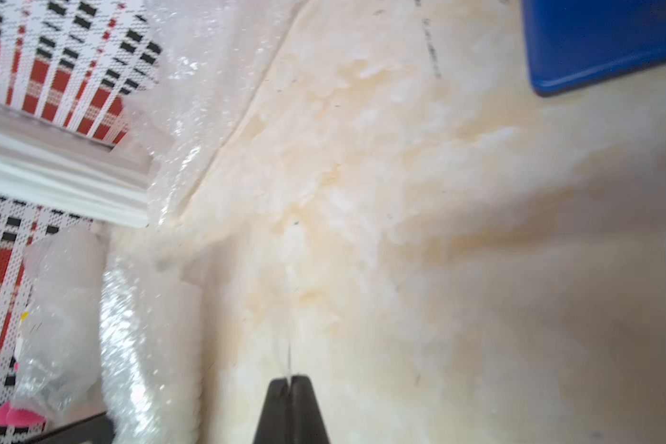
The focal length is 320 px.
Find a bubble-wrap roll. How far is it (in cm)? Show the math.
Pixel: (148, 308)
Endpoints: (102, 384), (199, 396)
Size in pixels = √((199 − 102)² + (396 − 384)²) = 98 px
Actual size ≈ 6.7 cm
Distance from the camera = focal length × actual size / size in pixels = 320 × 6.7 / 98 = 21.9 cm
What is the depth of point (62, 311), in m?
0.413
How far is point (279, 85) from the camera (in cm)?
29.3
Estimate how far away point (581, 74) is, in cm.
11.9
